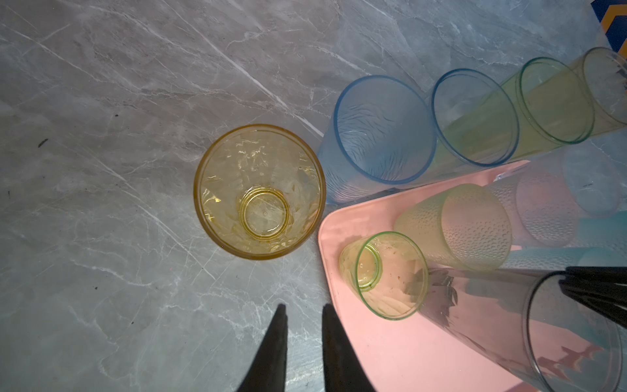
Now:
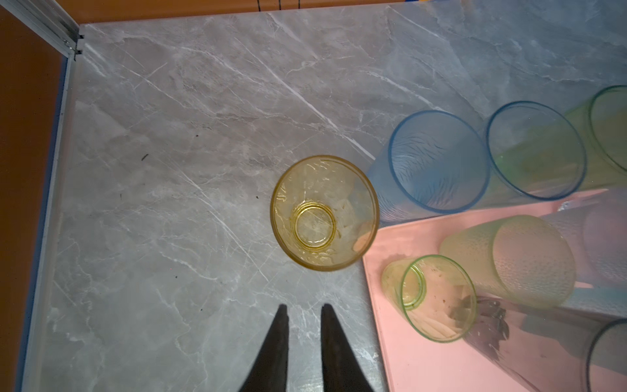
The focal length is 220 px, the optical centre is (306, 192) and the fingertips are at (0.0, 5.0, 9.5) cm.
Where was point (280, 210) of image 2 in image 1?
[217, 196]
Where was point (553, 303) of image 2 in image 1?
[494, 266]
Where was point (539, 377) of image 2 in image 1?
[485, 337]
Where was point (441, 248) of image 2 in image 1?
[395, 226]
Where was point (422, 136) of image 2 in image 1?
[371, 108]
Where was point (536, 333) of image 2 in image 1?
[481, 295]
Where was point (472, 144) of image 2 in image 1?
[419, 113]
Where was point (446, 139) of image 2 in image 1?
[394, 110]
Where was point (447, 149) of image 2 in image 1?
[396, 121]
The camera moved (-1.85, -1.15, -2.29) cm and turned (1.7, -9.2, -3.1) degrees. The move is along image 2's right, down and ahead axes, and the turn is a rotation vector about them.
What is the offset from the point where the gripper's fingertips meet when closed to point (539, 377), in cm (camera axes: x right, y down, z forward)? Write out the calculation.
Same point in image 1: (485, 337)
Lens distortion: small, but non-square pixels can throw off triangulation
Depth by eye ≈ 17.0 cm
Right of the camera ≈ 18.1 cm
Down from the camera ≈ 13.4 cm
Offset = (right, down, depth) − fingertips = (18.1, 13.4, 17.0) − (0.0, 5.0, 9.5) = (18.1, 8.4, 7.5) cm
Between the fingers? no
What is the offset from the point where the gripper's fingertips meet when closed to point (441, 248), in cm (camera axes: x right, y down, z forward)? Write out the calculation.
Same point in image 1: (395, 226)
Lens distortion: small
Without the rotation = (395, 226) rotated by (-1.7, 9.2, 3.1) degrees = (438, 242)
Disparity in y = 242 − 248 = -6 px, too small to triangulate
Depth by eye ≈ 29.2 cm
Right of the camera ≈ 17.9 cm
Down from the camera ≈ 7.0 cm
Offset = (right, down, depth) − fingertips = (17.9, 7.0, 29.2) − (0.0, 5.0, 9.5) = (17.9, 2.0, 19.7) cm
Between the fingers? no
